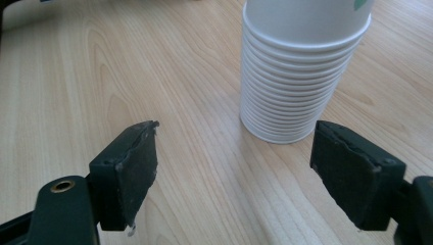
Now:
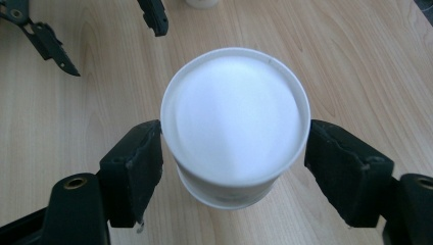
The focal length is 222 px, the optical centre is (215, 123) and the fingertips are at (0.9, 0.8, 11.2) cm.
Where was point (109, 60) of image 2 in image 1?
[121, 51]
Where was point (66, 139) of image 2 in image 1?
[85, 125]
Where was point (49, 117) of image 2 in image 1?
[62, 110]
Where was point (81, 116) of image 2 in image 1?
[99, 101]
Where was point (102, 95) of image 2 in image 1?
[120, 79]
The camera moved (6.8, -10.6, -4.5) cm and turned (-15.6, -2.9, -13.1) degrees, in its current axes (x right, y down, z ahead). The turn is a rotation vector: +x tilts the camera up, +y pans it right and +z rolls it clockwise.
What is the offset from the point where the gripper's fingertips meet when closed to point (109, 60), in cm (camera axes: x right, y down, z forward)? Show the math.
Match in image 1: (121, 51)
Lens distortion: small
Corrected for the turn = (121, 51) rotated by (15.6, 2.9, 13.1) degrees = (149, -44)
Parallax in y = -44 - 60 = -104 px
Pixels from centre = -44 - 123 = -167 px
Depth = (focal length * move down - pixels from centre * move ahead) / parallax = (222 * (-10.6) - (-167) * (-4.5)) / (-104) = (-2353.2 - 751.5) / (-104) = -3104.7 / (-104) = 29.9 cm
Right of the camera = (x - centre x) * depth / focal length = (109 - 215) * 29.9 / 222 = -14.3 cm
Down from the camera = (y - centre y) * depth / focal length = (60 - 123) * 29.9 / 222 = -8.5 cm
From the fingertips = (right, down, depth) - fingertips = (-14.3, -8.5, 29.9) - (0.9, 0.8, 11.2) = (-15.2, -9.3, 18.7) cm
Between the fingers? no
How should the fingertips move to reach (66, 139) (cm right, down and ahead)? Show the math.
Match in image 1: (85, 125)
Lens distortion: small
Corrected for the turn = (85, 125) rotated by (15.6, 2.9, 13.1) degrees = (103, 35)
Parallax in y = 35 - 139 = -104 px
Pixels from centre = 35 - 123 = -88 px
Depth = (focal length * move down - pixels from centre * move ahead) / parallax = (222 * (-10.6) - (-88) * (-4.5)) / (-104) = (-2353.2 - 396) / (-104) = -2749.2 / (-104) = 26.4 cm
Right of the camera = (x - centre x) * depth / focal length = (66 - 215) * 26.4 / 222 = -17.7 cm
Down from the camera = (y - centre y) * depth / focal length = (139 - 123) * 26.4 / 222 = 1.9 cm
From the fingertips = (right, down, depth) - fingertips = (-17.7, 1.9, 26.4) - (0.9, 0.8, 11.2) = (-18.6, 1.1, 15.2) cm
Between the fingers? no
